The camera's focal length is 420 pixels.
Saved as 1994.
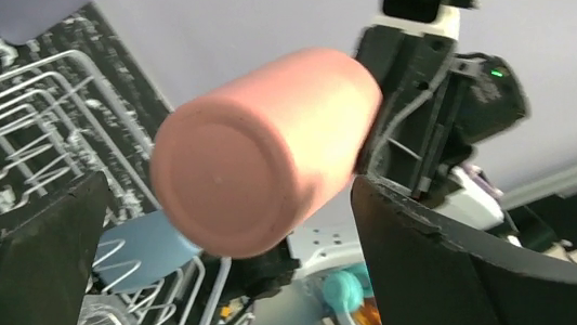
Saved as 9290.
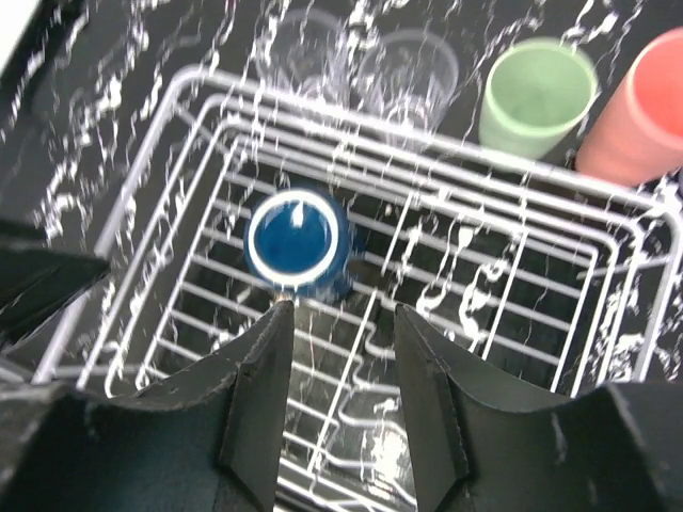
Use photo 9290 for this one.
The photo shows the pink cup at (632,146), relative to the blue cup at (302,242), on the right.
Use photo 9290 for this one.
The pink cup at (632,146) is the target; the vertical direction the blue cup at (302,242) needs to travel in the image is up.
